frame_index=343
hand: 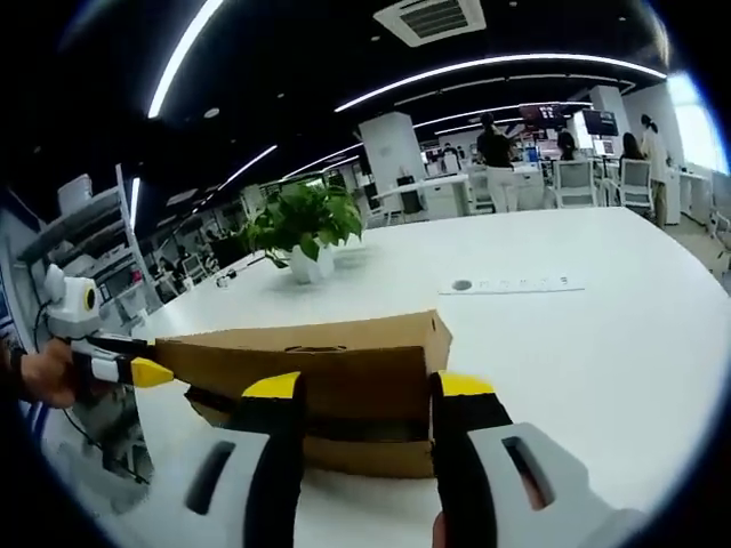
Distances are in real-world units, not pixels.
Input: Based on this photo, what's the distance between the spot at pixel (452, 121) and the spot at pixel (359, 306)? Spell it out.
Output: Six hundred thirteen centimetres.
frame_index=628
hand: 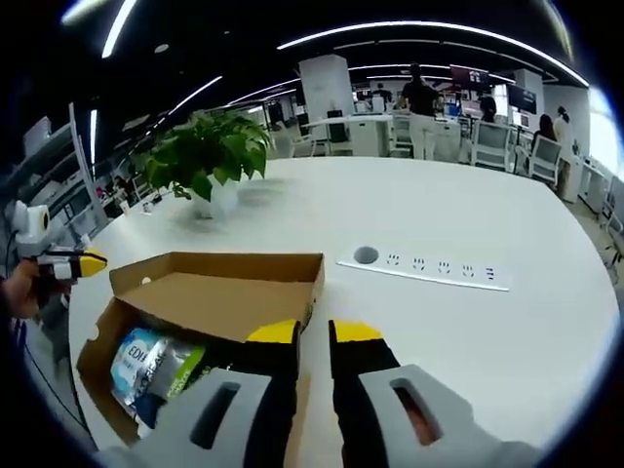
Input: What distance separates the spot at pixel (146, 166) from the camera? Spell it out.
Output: Forty centimetres.
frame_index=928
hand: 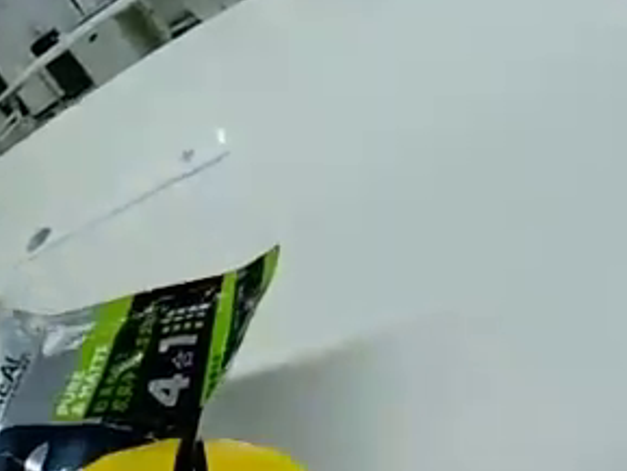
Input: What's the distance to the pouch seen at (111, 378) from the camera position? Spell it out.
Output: Fifteen centimetres.
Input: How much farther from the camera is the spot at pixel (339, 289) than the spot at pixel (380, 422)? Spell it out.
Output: Six centimetres.
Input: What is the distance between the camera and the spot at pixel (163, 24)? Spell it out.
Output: Two hundred sixty-six centimetres.
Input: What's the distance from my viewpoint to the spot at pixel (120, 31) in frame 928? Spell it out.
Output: Two hundred sixty-five centimetres.
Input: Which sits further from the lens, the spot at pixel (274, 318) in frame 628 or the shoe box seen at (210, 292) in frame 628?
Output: The shoe box seen at (210, 292) in frame 628.
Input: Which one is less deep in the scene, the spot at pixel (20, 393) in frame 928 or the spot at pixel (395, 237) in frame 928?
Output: The spot at pixel (20, 393) in frame 928.
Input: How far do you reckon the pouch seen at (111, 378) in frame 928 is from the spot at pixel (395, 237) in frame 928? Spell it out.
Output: Seventeen centimetres.
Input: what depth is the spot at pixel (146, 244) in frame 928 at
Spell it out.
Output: Thirty-six centimetres.
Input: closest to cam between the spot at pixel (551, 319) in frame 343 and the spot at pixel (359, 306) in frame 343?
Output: The spot at pixel (551, 319) in frame 343.
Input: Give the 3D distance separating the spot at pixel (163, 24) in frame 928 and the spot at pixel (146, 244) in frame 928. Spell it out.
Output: Two hundred eighty-one centimetres.
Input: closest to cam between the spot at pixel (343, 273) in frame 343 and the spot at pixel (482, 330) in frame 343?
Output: The spot at pixel (482, 330) in frame 343.
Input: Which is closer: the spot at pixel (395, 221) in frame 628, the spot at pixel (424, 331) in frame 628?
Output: The spot at pixel (424, 331) in frame 628.
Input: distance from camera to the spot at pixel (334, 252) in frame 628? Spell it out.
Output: Thirty-four centimetres.
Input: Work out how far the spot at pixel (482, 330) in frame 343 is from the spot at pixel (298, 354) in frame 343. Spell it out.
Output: Twenty-nine centimetres.
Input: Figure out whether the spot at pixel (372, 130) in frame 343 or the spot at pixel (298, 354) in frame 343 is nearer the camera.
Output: The spot at pixel (298, 354) in frame 343.
